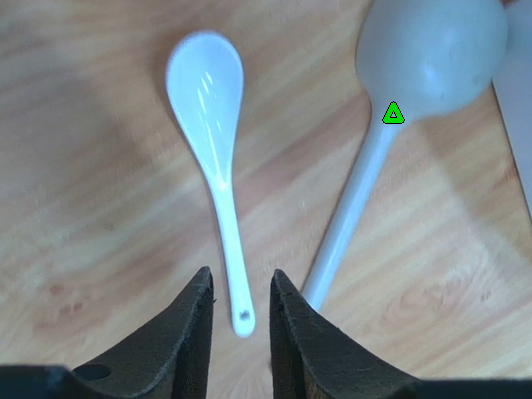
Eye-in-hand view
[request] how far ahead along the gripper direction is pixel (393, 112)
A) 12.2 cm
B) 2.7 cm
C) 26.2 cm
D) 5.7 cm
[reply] D
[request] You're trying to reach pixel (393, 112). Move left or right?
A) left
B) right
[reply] B
